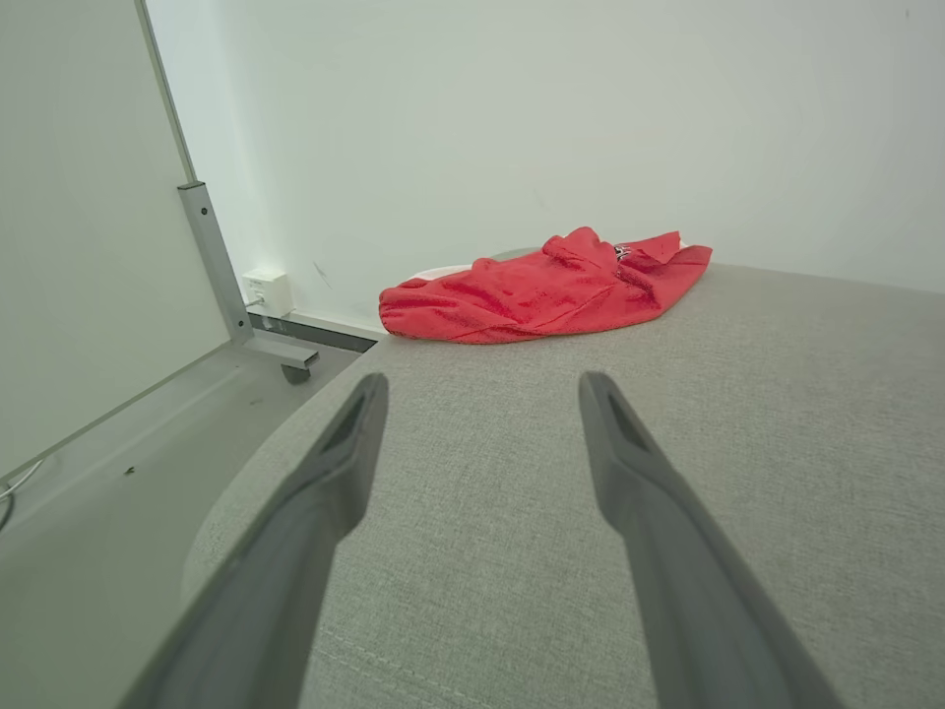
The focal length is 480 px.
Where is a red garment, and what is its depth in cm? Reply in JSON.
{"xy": [584, 287], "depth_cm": 39.7}
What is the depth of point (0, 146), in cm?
58.3
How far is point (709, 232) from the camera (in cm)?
64.1
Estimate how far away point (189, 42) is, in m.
0.771
